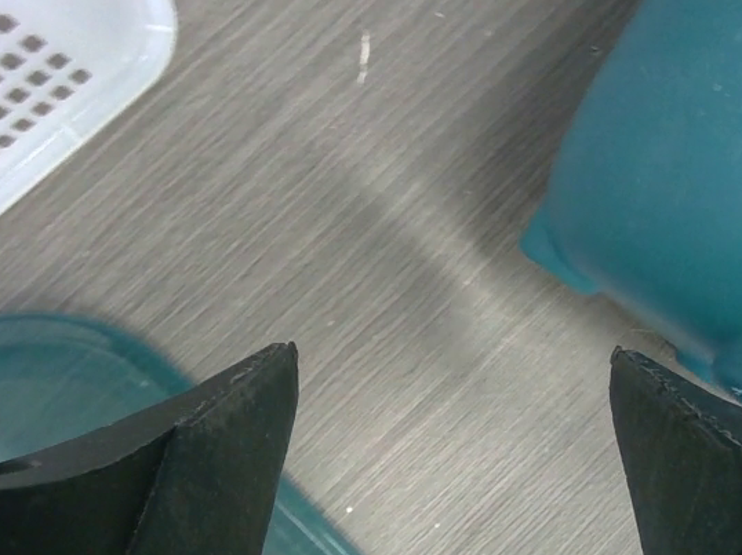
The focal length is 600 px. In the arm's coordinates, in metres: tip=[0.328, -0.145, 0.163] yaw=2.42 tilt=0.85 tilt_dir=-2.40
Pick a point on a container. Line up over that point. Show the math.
Container: pixel (25, 36)
Going straight down, the gripper lands at: (419, 314)
Error right in the picture: about -0.148 m
Error up in the picture: about 0.108 m
Picture right, in the arm's axes = (cos(yaw), sin(yaw)) = (cos(2.42), sin(2.42)) = (-0.751, 0.661)
Picture up, in the arm's axes = (-sin(yaw), cos(yaw)) = (-0.661, -0.751)
Move = error right * picture right + error up * picture up = -0.148 * (-0.751, 0.661) + 0.108 * (-0.661, -0.751) = (0.040, -0.179) m
Target = tip + move = (0.328, -0.145) + (0.040, -0.179) = (0.368, -0.324) m
Distance to move = sqrt(0.040^2 + (-0.179)^2) = 0.183 m
Lined up already (within 0.02 m)? 0.183 >= 0.02, so no
